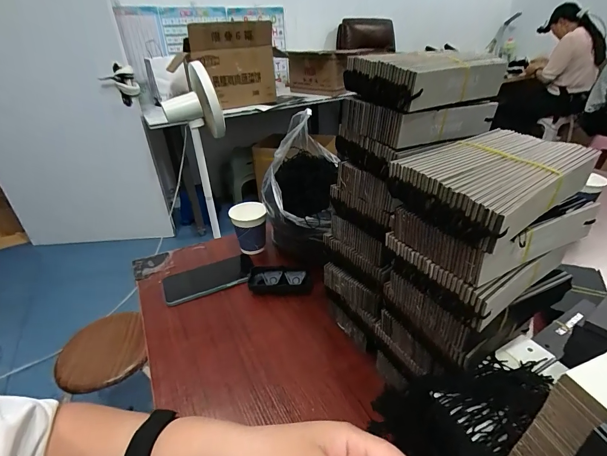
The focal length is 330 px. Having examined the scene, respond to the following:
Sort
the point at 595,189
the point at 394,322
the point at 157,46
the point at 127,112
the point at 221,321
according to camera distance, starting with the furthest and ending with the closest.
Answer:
the point at 157,46, the point at 127,112, the point at 595,189, the point at 221,321, the point at 394,322

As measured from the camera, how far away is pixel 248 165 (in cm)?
227.0

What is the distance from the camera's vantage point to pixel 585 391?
179 millimetres

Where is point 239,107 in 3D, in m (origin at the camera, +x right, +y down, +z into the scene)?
(-0.357, -0.675, 1.831)

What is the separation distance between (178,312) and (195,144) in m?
1.41

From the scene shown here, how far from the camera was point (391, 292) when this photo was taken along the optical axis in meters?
0.35

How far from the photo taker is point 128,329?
1.08 m

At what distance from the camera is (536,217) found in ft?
0.79

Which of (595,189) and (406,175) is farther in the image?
(595,189)

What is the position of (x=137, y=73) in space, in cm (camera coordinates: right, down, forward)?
(-101.5, -94.5, 199.9)

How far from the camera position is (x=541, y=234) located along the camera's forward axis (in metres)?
0.25

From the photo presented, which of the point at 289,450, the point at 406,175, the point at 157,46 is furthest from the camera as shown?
the point at 157,46

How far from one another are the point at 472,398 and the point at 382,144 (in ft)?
0.80

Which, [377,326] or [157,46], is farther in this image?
[157,46]

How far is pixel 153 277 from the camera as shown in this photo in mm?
611

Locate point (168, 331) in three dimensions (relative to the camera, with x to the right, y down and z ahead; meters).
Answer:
(-0.206, 0.158, 0.497)

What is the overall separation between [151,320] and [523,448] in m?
0.49

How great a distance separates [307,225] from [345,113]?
0.21 m

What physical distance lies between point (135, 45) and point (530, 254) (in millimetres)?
2360

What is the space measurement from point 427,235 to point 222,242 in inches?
19.67

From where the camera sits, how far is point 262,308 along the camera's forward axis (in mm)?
543

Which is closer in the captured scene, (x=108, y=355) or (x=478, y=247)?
(x=478, y=247)

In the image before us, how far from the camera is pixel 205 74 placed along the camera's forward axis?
148.9cm
